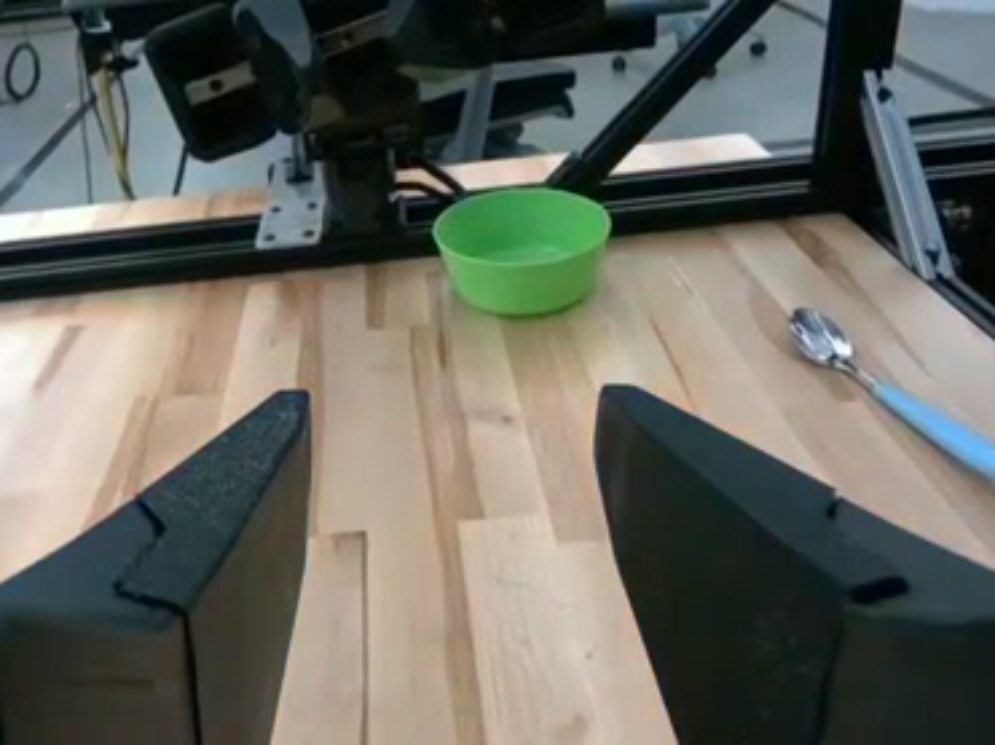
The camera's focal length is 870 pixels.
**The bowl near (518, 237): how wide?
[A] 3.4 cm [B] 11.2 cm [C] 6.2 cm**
B

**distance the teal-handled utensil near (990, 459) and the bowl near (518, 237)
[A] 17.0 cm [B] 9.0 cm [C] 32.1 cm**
C

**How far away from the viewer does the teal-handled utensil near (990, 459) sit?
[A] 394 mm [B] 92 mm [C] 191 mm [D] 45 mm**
A

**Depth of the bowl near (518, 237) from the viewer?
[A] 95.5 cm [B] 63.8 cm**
B

